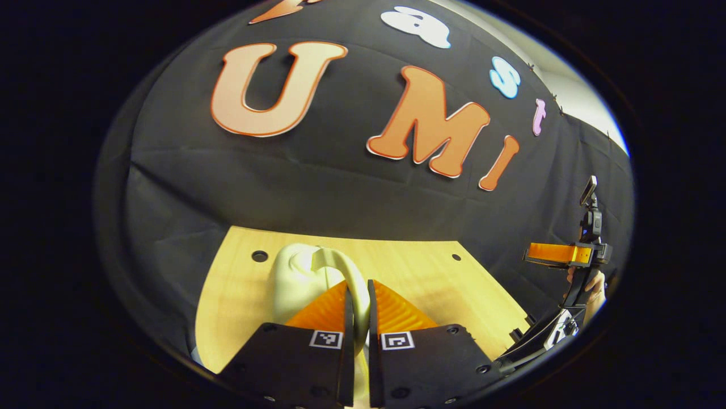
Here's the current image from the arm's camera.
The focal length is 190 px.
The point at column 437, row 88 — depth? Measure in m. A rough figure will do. The point at column 437, row 88 is at a depth of 0.32 metres.
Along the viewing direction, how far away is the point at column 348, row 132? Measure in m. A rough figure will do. Measured from the camera, the point at column 348, row 132 is 0.40 metres away.
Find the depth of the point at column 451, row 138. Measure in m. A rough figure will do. From the lens, the point at column 451, row 138 is about 0.43 metres away.
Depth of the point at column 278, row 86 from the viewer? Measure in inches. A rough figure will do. The point at column 278, row 86 appears at a camera distance of 12 inches.
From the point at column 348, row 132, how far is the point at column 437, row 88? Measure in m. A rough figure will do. The 3D distance between the point at column 348, row 132 and the point at column 437, row 88 comes to 0.26 metres.
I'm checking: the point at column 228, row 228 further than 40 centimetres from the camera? Yes.
